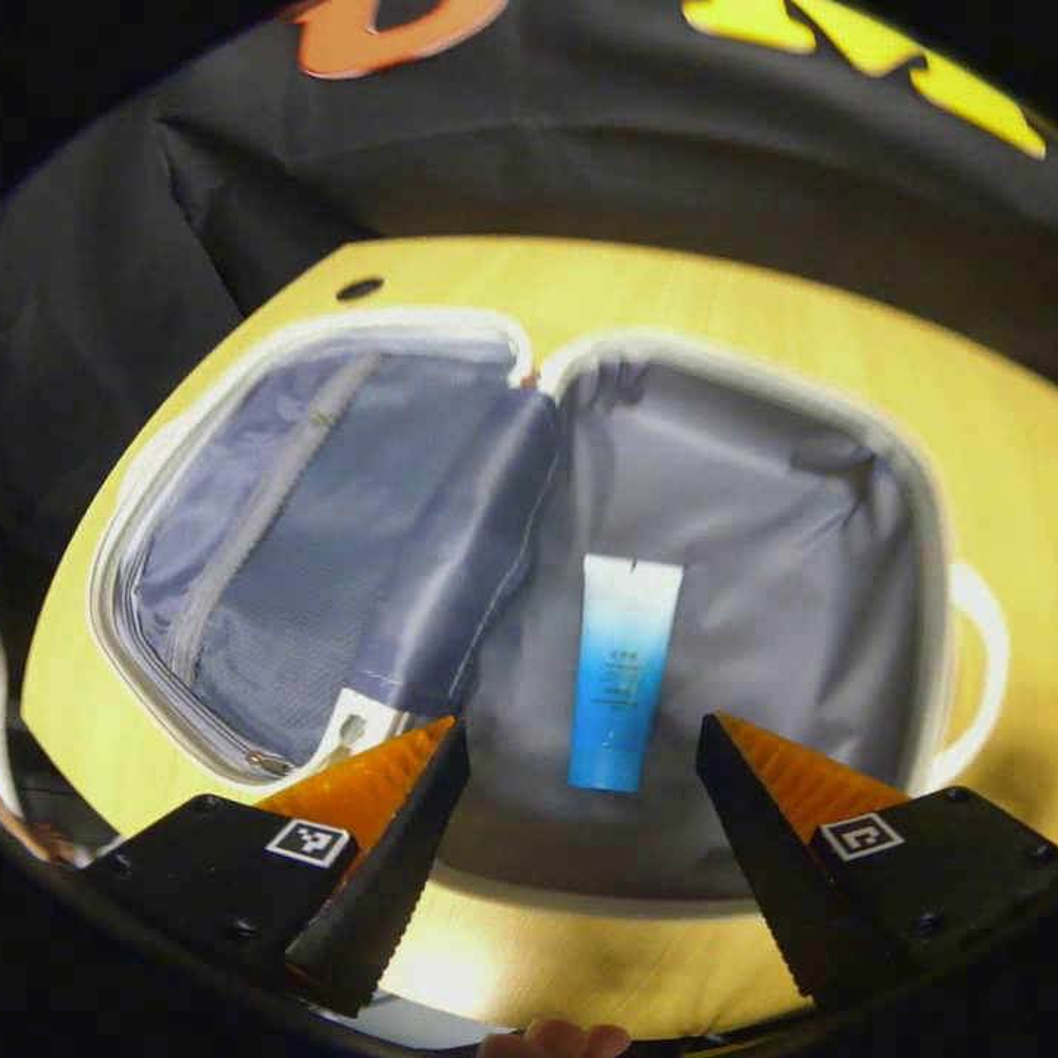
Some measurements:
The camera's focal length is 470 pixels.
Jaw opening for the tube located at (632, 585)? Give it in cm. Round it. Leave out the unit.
4

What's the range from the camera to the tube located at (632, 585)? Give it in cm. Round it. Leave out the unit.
22

